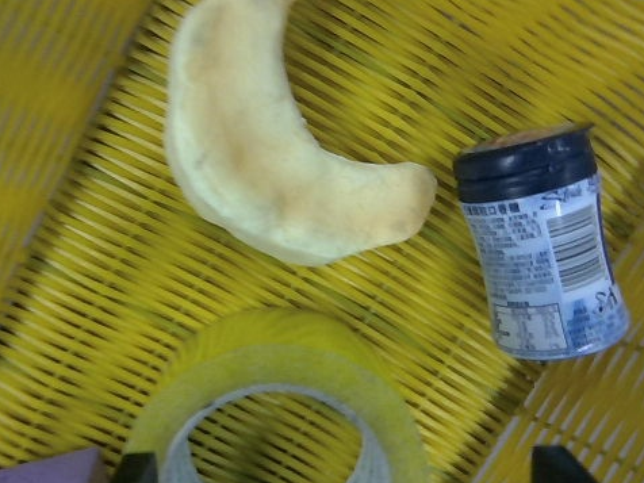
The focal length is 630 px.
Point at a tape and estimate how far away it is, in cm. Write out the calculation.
Position in the image: (265, 351)
Edges: (131, 435), (418, 435)
Size in pixels = 418 − 131 = 287 px
True size ≈ 9.8 cm
Distance from the camera = focal length × true size ÷ size in pixels = 630 × 9.8 ÷ 287 = 21.5 cm
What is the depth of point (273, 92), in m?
0.214
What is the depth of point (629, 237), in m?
0.264
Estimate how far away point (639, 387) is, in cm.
23.4
